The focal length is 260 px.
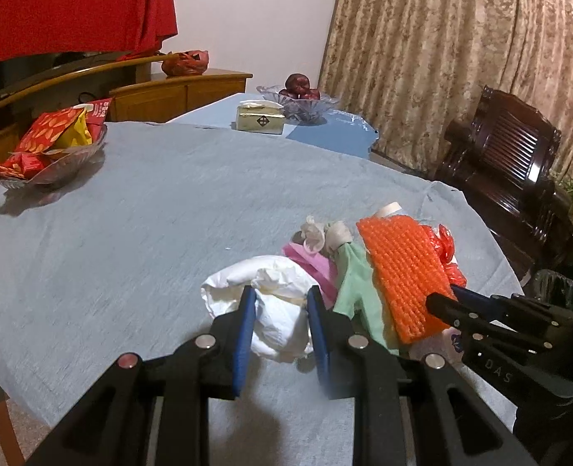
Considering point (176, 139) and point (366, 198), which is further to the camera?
point (176, 139)

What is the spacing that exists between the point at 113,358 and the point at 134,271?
0.331 ft

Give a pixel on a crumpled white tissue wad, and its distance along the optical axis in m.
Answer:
[276,313], 0.123 m

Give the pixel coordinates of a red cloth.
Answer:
[58,12]

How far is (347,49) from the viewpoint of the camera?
1953mm

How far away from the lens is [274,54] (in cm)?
175.7

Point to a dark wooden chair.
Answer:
(510, 158)

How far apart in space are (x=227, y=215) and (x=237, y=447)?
0.884ft

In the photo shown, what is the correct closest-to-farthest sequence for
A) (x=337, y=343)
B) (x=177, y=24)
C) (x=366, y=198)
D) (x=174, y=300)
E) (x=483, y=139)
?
(x=337, y=343)
(x=174, y=300)
(x=366, y=198)
(x=177, y=24)
(x=483, y=139)

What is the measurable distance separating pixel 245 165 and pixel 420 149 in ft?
6.663

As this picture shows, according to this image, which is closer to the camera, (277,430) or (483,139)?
(277,430)

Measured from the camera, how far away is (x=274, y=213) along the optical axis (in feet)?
1.152

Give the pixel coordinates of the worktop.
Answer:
(133, 217)

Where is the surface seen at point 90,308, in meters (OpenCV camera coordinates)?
(-0.190, 0.074, 0.189)

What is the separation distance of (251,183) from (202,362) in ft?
1.177

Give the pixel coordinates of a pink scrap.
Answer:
[313,263]

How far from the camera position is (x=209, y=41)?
132.2 cm

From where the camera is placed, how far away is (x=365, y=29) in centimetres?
172.5

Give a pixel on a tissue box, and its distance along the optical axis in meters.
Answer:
(259,119), 0.581 meters

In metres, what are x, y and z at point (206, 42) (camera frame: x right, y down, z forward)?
(-0.530, -1.271, 1.315)

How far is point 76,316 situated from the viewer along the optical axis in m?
0.177

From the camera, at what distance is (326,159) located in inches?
20.36

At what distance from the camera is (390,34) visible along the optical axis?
1.610 metres
